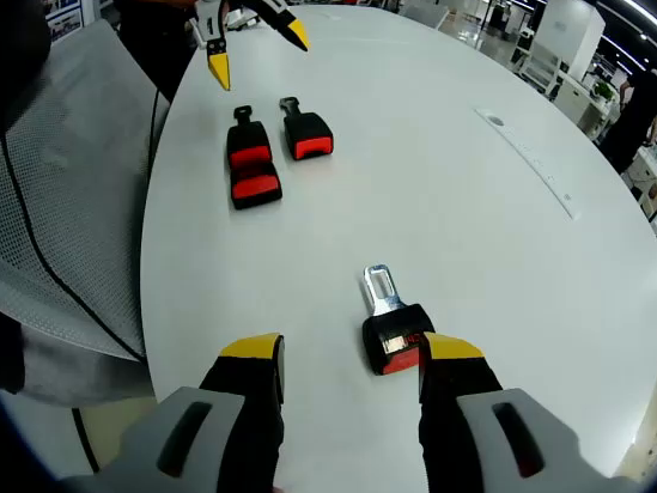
> Is it the case that pixel (400, 103) lies farther from the camera than pixel (394, 333)?
Yes
> Farther one, pixel (372, 414) or pixel (446, 297)?
Pixel (446, 297)
> how far away is pixel (500, 137) from the camera in this shot
Roughly 39.8 cm
> distance from camera to pixel (159, 103)?
Roughly 34.8 cm
> I'm wondering how far pixel (500, 137) is from pixel (394, 333).
Roughly 47.3 cm
> For the log: distance between pixel (400, 103) and pixel (372, 414)?
Roughly 47.5 cm
> Measure how far pixel (159, 103) and pixel (446, 297) are from each other.
Roughly 55.4 cm
> Tell me the distance from the camera to pixel (211, 181).
Roughly 27.4 cm
